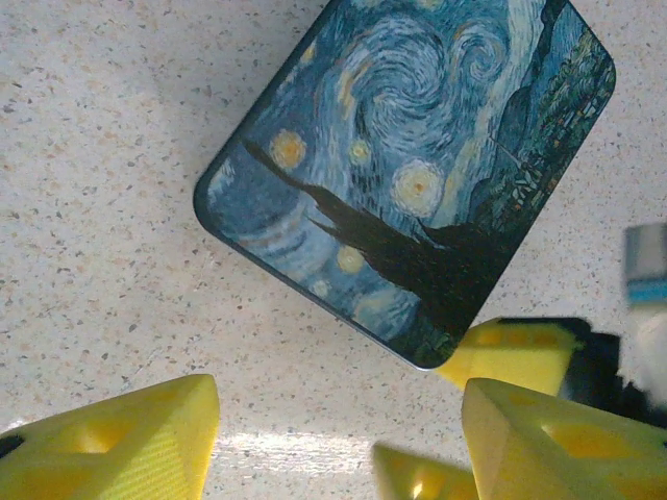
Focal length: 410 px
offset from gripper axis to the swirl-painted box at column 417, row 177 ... right 1.2 inches; up 1.0 inches
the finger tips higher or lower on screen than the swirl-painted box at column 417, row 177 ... lower
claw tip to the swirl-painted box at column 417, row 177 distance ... 3.9 inches
